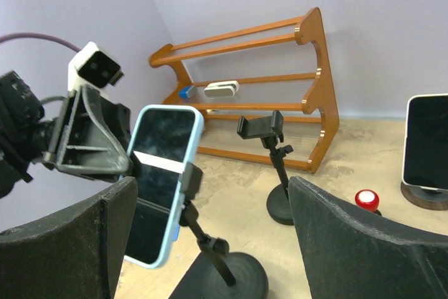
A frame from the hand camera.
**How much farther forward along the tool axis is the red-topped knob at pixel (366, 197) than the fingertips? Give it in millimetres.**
For the fingertips to be even with the red-topped knob at pixel (366, 197), the arm must advance 136 mm.

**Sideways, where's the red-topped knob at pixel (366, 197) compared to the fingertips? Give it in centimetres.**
Seen from the wrist camera, the red-topped knob at pixel (366, 197) is offset from the fingertips by 24.9 cm to the right.

